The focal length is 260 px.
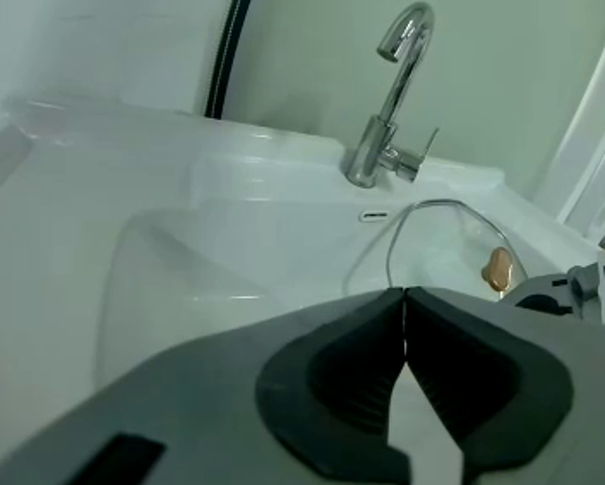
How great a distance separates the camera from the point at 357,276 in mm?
417

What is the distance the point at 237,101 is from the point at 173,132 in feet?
0.608

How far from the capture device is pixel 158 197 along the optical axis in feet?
0.915

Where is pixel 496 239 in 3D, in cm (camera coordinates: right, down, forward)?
(37.7, 1.5, 42.9)

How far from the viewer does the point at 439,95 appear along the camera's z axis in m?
0.520

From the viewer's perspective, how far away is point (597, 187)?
45.85 inches

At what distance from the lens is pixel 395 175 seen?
0.442 metres

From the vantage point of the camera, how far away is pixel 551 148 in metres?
0.814

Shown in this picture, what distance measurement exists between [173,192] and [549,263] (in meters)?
0.601

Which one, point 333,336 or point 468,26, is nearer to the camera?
point 333,336

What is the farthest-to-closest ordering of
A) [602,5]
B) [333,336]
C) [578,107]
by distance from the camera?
1. [578,107]
2. [602,5]
3. [333,336]

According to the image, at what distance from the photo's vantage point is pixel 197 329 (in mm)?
301

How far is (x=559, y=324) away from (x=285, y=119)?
1.744 feet

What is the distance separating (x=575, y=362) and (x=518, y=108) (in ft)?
3.300

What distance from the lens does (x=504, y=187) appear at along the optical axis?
0.580 m

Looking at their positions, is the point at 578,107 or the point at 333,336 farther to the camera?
the point at 578,107

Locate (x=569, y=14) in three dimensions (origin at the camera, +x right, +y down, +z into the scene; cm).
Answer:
(91.9, -78.9, 34.4)

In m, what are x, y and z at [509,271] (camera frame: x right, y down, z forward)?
(0.282, 0.061, 0.298)

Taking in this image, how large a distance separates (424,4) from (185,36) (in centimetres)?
28.0

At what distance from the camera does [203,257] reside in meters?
0.322

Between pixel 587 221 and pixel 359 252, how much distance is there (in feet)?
7.708

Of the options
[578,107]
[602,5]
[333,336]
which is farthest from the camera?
[578,107]
